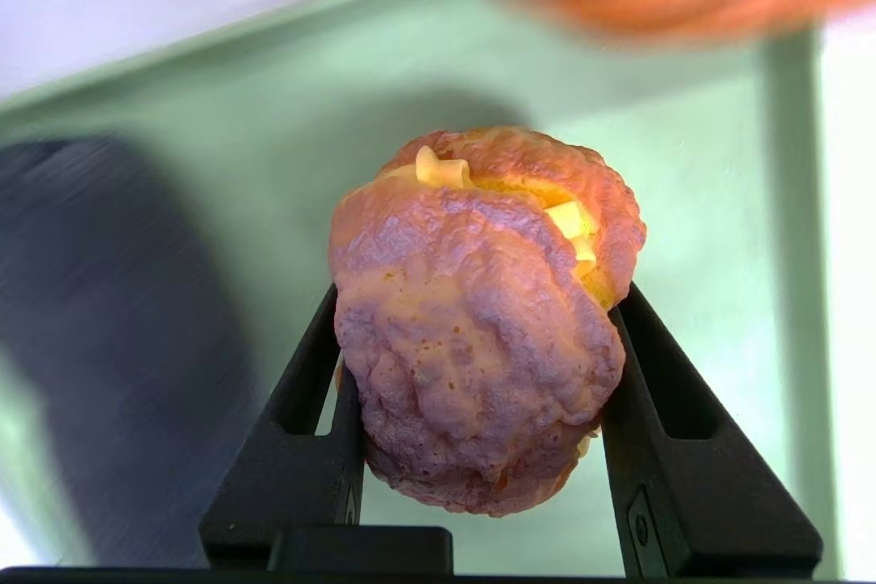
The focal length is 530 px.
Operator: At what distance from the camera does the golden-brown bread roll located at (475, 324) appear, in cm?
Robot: Roughly 8.8 centimetres.
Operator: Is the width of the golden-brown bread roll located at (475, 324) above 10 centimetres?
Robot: nope
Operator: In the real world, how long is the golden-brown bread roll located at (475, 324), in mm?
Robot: Around 77 millimetres, longest side.
